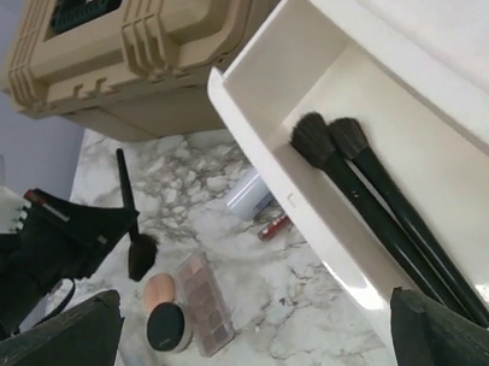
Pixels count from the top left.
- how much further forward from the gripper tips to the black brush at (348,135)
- About 6.8in.
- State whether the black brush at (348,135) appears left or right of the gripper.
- The answer is right.
